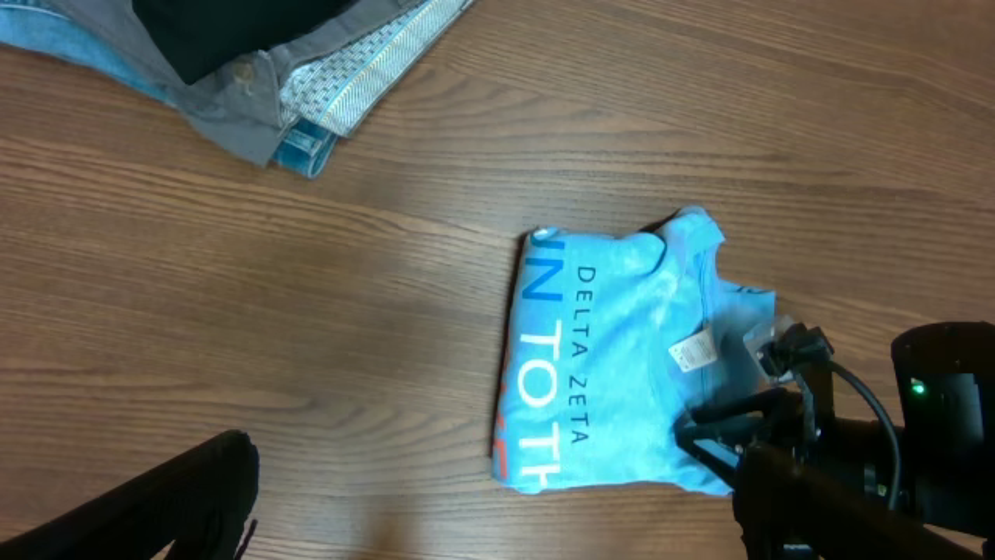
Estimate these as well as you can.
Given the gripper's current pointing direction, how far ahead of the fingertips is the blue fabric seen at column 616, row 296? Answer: 28.9 cm.
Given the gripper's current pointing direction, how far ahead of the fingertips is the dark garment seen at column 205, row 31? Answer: 23.9 cm.
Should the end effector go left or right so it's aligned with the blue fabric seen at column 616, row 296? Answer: Right.
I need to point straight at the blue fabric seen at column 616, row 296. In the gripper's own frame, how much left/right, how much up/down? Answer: 9.4 cm to the right; 11.7 cm down.
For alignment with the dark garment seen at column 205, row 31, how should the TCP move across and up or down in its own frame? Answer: 16.3 cm to the left; 7.4 cm up.
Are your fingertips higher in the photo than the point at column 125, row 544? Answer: Yes.
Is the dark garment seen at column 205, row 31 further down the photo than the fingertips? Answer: No.
